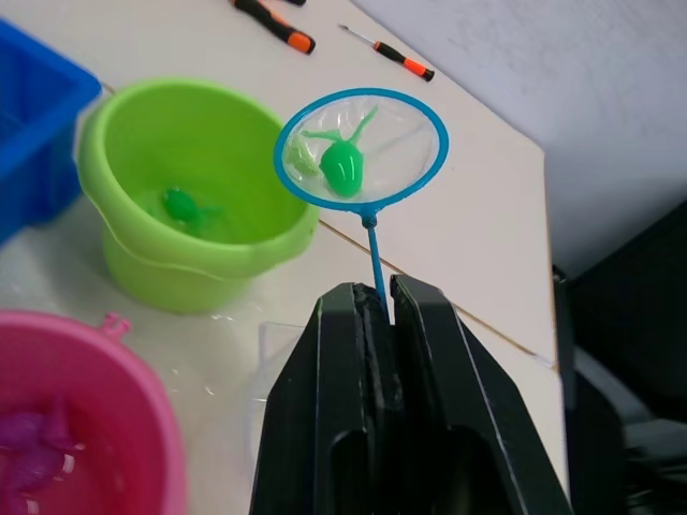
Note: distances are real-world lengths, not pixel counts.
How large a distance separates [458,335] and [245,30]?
18.07 inches

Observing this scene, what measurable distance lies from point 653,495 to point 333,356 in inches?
43.67

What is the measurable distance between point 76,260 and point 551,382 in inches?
15.24

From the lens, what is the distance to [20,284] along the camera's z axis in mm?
220

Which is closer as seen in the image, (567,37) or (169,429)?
(169,429)

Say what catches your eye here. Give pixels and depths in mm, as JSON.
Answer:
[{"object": "green fish", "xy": [181, 207], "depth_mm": 262}]

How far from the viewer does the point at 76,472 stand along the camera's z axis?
0.183 metres

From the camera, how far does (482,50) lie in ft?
1.861

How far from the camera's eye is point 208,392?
23.6cm

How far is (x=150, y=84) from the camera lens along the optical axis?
215 millimetres

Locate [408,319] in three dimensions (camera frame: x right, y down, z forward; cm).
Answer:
(1.1, 1.1, 7.3)

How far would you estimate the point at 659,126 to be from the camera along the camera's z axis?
1.932ft

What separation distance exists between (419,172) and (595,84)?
541 mm

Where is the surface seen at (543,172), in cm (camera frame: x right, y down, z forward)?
(30.1, -12.3, 63.0)

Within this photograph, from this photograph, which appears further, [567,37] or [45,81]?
[567,37]

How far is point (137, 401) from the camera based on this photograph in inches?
6.23

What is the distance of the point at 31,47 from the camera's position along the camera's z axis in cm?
20.6

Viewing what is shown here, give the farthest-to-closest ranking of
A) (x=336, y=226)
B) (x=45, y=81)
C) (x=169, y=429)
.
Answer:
(x=336, y=226), (x=45, y=81), (x=169, y=429)
